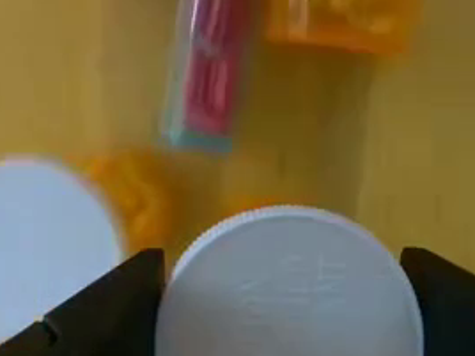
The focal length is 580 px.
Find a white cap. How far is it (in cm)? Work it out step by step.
Pixel: (289, 316)
Edges: (156, 342), (422, 342)
Size in pixels = 422 − 156 = 266 px
Physical size ≈ 4.1 cm
Depth = focal length × physical size / size in pixels = 580 × 4.1 / 266 = 8.9 cm
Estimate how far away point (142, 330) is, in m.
0.086
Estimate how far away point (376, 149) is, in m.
0.188
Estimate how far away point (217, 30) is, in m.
0.170
